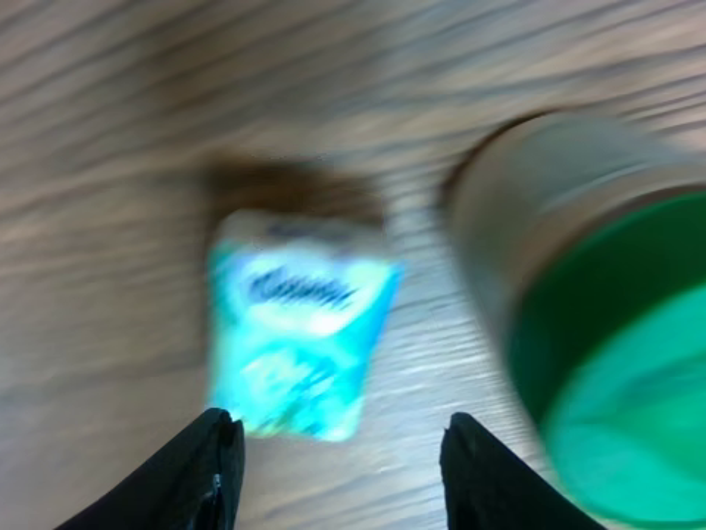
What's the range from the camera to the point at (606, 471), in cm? Its depth is about 8.8cm.
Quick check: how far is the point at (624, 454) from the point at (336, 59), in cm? Around 11.1cm.
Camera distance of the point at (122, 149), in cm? Approximately 13.7cm.
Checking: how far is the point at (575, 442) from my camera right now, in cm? Close to 8.4cm.
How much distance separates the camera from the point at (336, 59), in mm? That's 128mm.
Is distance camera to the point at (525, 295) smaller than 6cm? No
